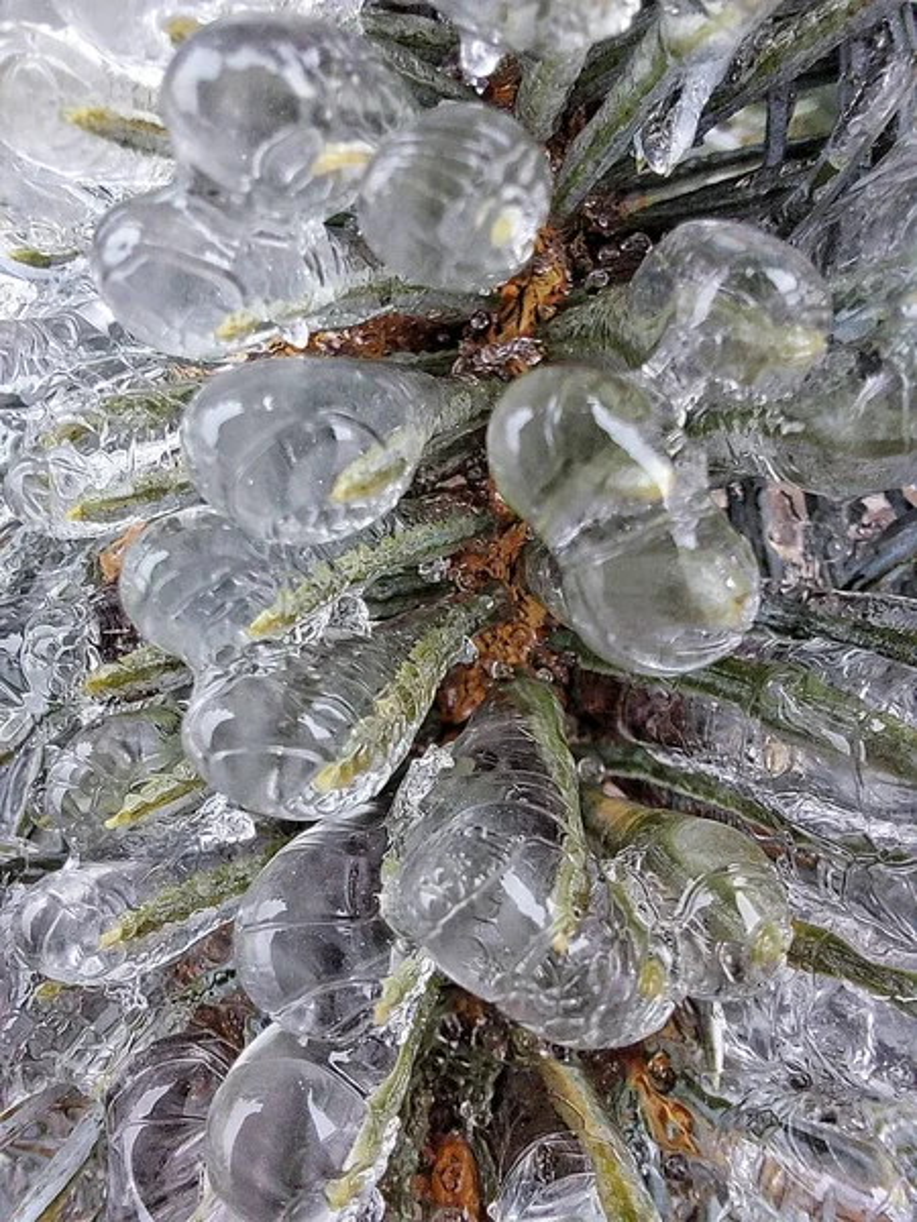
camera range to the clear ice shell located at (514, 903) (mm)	100
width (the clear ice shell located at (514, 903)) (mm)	11
